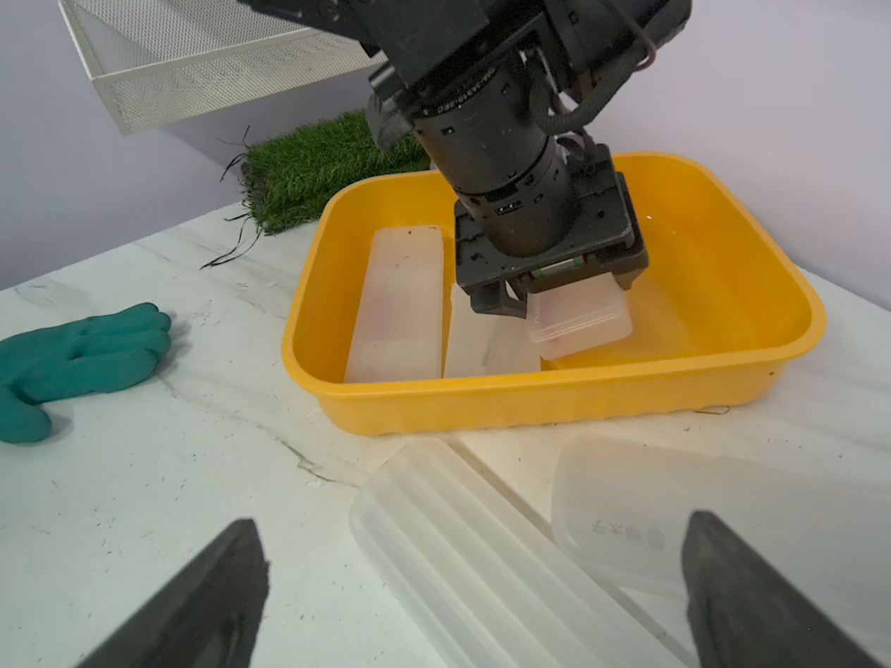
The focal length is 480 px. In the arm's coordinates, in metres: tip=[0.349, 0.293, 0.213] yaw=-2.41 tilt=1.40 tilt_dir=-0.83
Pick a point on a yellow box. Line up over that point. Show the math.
Yellow box: pixel (529, 407)
Spot straight below the gripper: below the image
Gap right in the image: about 0.034 m
Gap up in the image: about 0.156 m
Image right, in the arm's axes = (cos(yaw), sin(yaw)) = (cos(-2.41), sin(-2.41)) = (-0.744, -0.668)
Image up, in the arm's axes = (-sin(yaw), cos(yaw)) = (0.668, -0.744)
Move = gap right * image right + gap up * image up = 0.034 * (-0.744, -0.668) + 0.156 * (0.668, -0.744) = (0.079, -0.139) m
Goal = tip + move = (0.349, 0.293) + (0.079, -0.139) = (0.428, 0.154) m
Distance to move = sqrt(0.079^2 + (-0.139)^2) = 0.160 m
Already lined up (within 0.02 m)? 0.160 >= 0.02, so no
